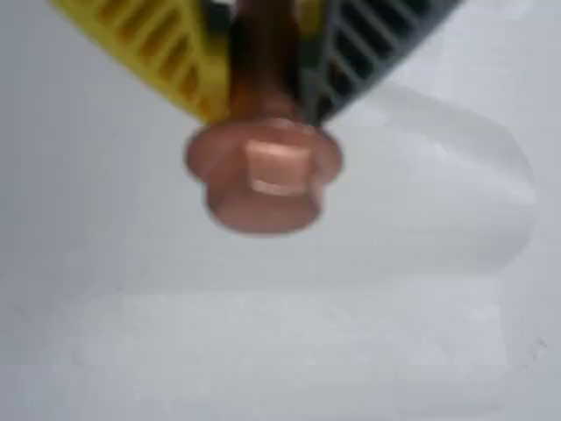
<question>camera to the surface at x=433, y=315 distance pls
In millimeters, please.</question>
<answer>233 mm</answer>
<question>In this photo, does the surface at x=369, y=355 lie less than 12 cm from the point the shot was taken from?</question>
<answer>no</answer>
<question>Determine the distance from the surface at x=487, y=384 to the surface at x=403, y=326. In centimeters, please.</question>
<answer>5.1 cm</answer>
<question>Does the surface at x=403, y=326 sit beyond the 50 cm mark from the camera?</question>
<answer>no</answer>
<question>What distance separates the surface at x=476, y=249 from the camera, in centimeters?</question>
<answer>23.9 cm</answer>
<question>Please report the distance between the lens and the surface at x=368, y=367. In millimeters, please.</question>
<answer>231 mm</answer>
